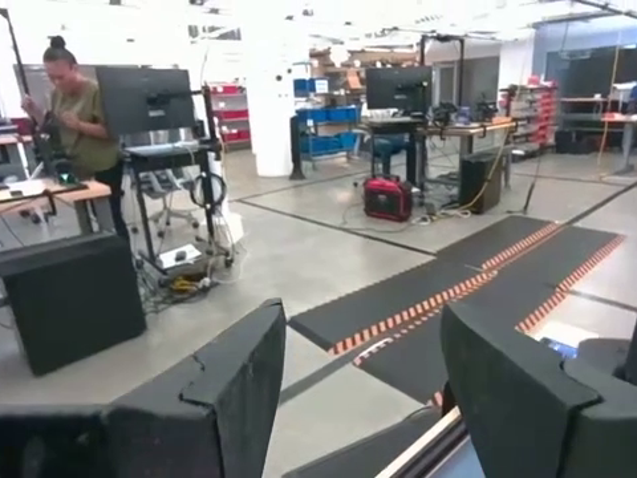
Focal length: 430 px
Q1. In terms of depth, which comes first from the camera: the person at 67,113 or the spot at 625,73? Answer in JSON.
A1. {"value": "person at 67,113"}

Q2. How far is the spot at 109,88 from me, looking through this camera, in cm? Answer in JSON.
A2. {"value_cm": 248.7}

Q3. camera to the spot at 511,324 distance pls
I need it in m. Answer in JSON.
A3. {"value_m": 2.321}

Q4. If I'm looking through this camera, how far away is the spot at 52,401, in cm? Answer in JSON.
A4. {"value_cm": 204.3}

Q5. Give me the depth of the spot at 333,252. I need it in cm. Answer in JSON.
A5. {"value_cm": 352.3}

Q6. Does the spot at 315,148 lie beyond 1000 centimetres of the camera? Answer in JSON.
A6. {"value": false}

